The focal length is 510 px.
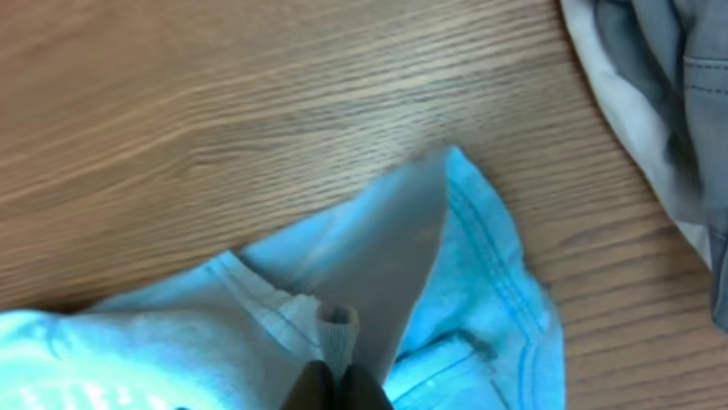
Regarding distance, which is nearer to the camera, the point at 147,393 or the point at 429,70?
the point at 429,70

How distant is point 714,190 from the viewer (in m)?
0.18

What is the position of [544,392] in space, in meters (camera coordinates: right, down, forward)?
(0.094, 0.098, 0.269)

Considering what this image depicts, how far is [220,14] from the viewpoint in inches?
10.74

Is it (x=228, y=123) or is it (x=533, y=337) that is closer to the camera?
(x=533, y=337)

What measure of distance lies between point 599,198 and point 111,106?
27.2 centimetres

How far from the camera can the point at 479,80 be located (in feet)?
0.85

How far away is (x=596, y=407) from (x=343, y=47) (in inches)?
9.05

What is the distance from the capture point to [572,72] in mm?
252

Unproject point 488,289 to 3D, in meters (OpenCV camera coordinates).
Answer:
(0.060, 0.041, 0.250)

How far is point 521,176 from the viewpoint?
26.1cm

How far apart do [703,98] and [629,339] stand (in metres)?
0.14

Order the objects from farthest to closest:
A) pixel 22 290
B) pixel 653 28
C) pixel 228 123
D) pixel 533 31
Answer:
pixel 22 290
pixel 228 123
pixel 533 31
pixel 653 28

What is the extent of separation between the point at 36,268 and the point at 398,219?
232mm

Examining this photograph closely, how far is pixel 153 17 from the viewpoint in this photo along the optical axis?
27.8 centimetres

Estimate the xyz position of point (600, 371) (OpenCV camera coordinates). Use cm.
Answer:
(12.2, 8.6, 26.7)

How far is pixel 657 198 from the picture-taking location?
25.4 centimetres

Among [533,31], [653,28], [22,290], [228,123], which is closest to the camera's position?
[653,28]

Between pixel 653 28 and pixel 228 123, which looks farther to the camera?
pixel 228 123

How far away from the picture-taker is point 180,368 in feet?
0.91

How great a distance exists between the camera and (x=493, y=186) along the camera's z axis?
0.864ft

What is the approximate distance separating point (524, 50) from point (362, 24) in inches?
3.25

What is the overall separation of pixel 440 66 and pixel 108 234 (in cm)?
21.7
